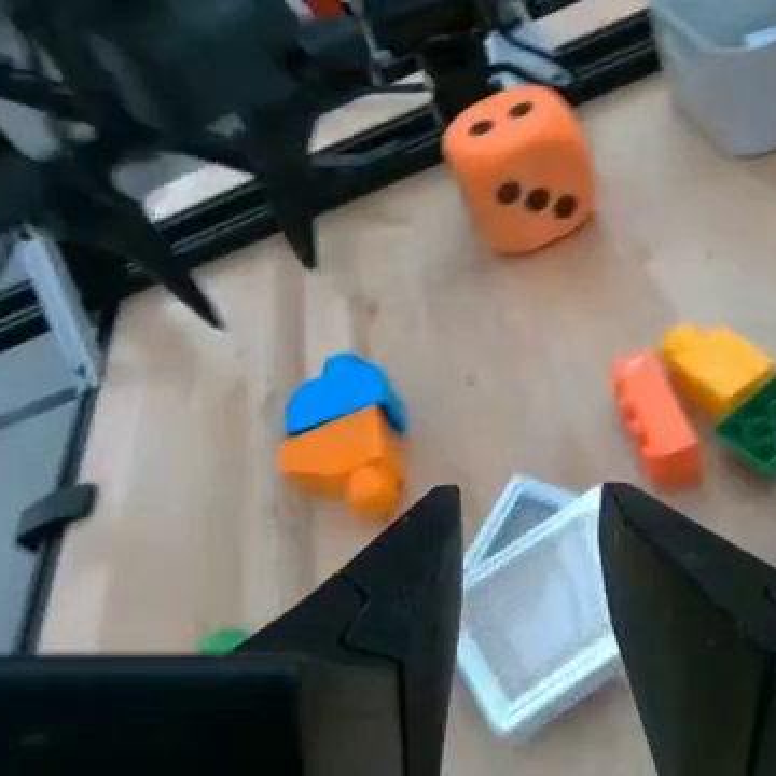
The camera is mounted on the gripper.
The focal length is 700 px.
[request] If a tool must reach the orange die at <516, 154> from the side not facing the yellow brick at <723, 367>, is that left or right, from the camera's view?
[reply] left
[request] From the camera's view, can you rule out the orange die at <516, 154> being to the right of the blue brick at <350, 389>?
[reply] no
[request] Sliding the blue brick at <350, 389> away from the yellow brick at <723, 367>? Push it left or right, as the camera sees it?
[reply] left
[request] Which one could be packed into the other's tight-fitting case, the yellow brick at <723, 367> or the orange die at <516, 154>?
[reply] the yellow brick
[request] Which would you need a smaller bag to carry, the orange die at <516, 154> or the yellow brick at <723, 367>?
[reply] the yellow brick
